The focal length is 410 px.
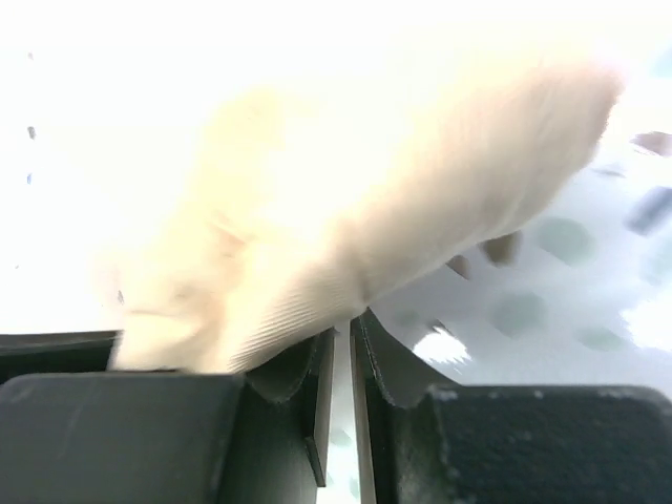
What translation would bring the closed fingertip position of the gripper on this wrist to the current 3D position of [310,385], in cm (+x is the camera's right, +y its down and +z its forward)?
(-0.6, 0.8, -6.5)

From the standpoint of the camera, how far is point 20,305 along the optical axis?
0.396m

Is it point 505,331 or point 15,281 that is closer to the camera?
point 505,331

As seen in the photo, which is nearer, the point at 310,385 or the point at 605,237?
the point at 310,385

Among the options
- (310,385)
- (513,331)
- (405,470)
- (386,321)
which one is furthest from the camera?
(386,321)

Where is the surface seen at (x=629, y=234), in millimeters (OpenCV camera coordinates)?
(89, -7, 128)

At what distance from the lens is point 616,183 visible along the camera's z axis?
0.420 feet

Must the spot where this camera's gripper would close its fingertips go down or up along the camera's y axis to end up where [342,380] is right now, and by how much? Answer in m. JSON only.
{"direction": "down", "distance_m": 0.040}

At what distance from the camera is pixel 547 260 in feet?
0.465

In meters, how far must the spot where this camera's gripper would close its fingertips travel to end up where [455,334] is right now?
0.049

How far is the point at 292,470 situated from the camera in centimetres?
6.5

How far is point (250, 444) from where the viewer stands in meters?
0.046

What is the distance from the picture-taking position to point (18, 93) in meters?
0.338

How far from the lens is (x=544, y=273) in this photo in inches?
5.62

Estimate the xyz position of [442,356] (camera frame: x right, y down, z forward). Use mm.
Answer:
(40, 40, 167)

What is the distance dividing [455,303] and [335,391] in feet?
0.252

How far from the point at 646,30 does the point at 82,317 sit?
384 mm

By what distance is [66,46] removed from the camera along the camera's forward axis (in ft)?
0.973

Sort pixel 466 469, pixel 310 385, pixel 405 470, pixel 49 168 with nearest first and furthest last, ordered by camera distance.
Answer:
pixel 466 469 → pixel 405 470 → pixel 310 385 → pixel 49 168

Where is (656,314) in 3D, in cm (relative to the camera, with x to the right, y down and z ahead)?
(9.7, 1.7, 12.7)

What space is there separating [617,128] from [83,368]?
16.9cm

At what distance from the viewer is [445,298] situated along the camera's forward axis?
16.3 centimetres

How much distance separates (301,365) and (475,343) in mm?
95

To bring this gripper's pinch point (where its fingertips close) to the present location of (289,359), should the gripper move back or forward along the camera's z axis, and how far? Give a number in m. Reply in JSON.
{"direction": "back", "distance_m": 0.059}

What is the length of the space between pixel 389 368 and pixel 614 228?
0.310ft

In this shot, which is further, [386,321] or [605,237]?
[386,321]

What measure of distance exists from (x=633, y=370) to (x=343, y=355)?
0.113 metres
